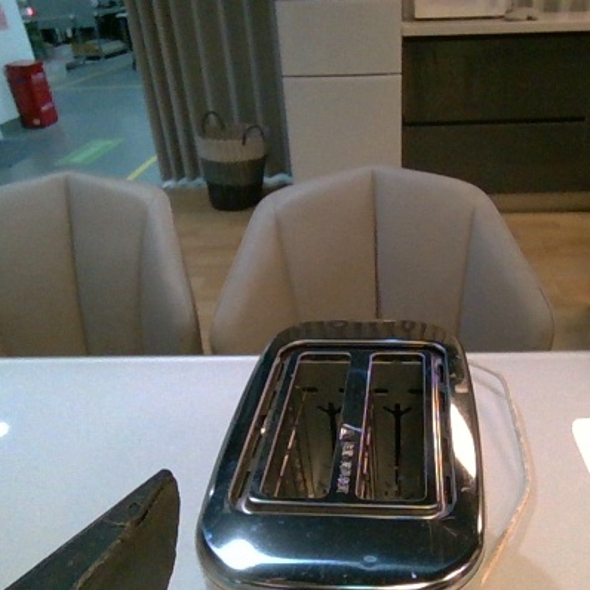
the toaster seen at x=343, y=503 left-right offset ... Left by 2.4 cm.
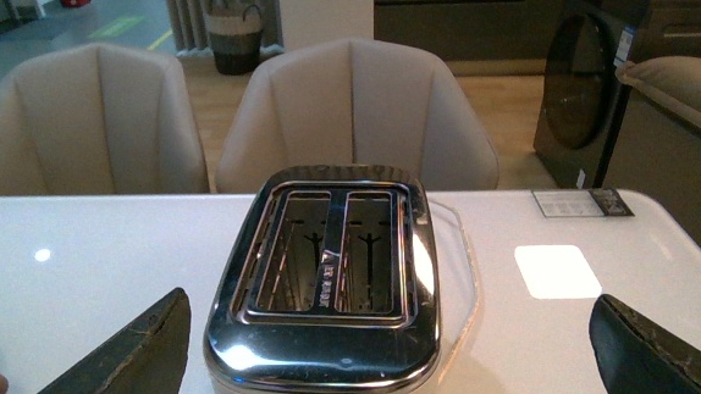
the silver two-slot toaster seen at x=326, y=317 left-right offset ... Left by 2.3 cm.
